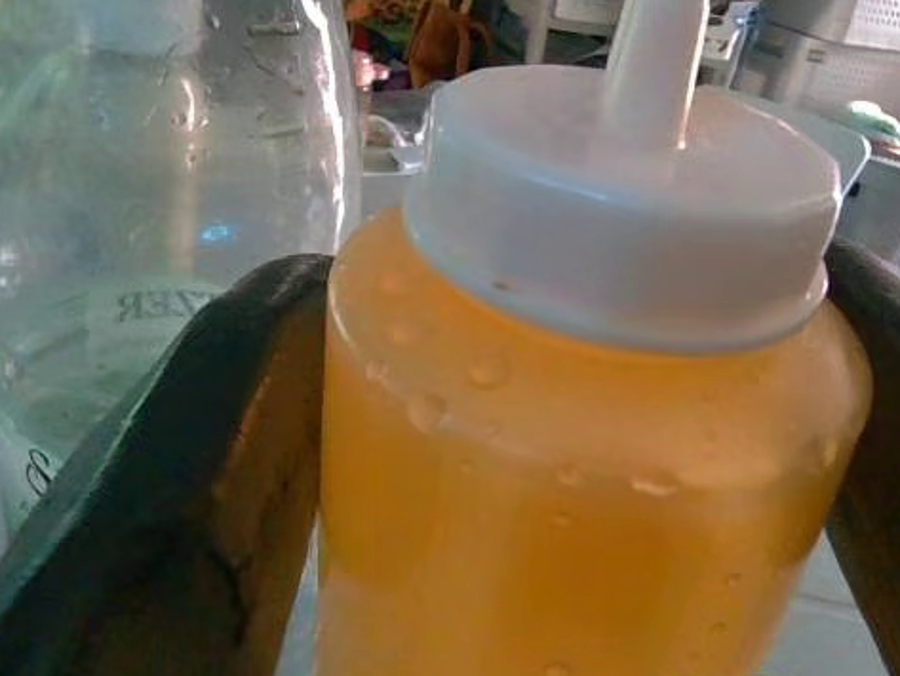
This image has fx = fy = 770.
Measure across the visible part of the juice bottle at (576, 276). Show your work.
Real span ≈ 4.5 cm
Opposite edges: (336, 270), (824, 283)
Span in pixels = √((824 − 336)² + (283 − 270)²) = 488 px
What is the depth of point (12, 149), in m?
0.105
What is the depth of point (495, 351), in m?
0.061
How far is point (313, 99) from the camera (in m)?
0.109
